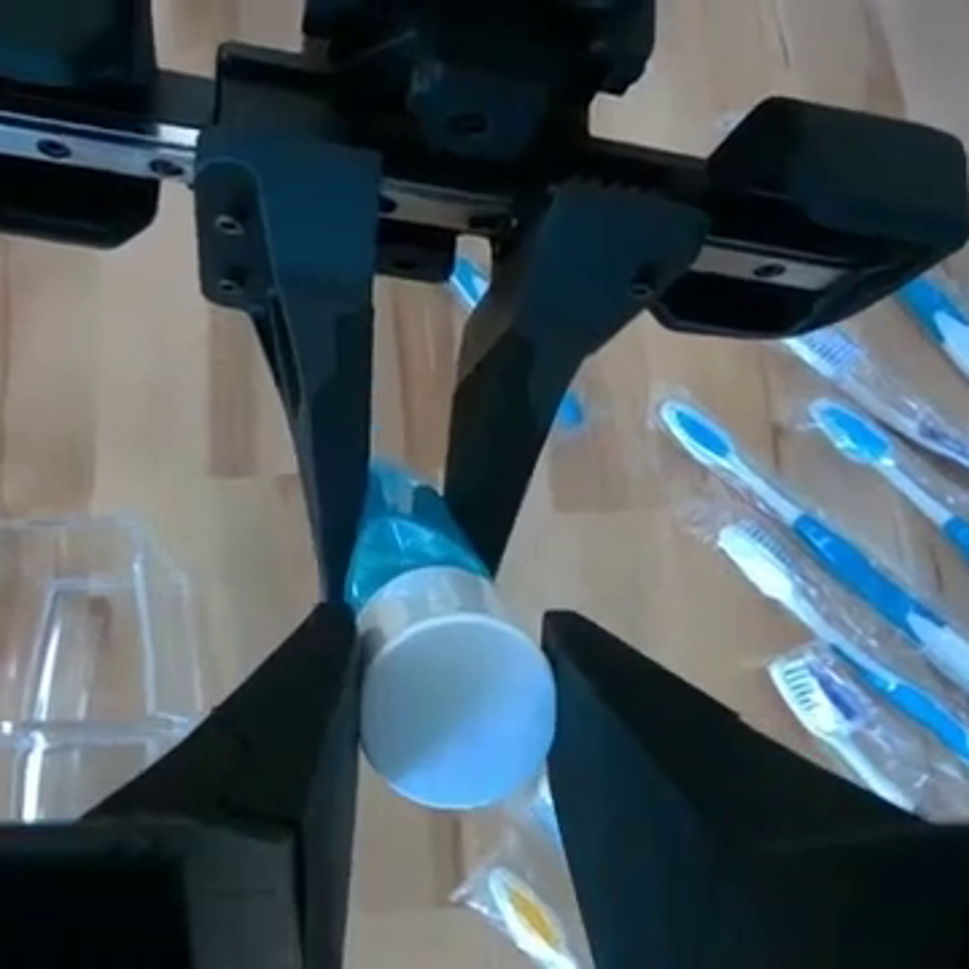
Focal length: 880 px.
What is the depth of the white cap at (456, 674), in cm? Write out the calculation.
Physical span ≈ 2.8 cm
Edges: (454, 568), (459, 808)
Span in the image = √((459 − 454)² + (808 − 568)²) = 240 px
Depth = focal length × physical span / span in the image = 880 × 2.8 / 240 = 10.3 cm
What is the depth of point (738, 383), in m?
0.35
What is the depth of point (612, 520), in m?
0.33
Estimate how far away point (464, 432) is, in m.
0.18
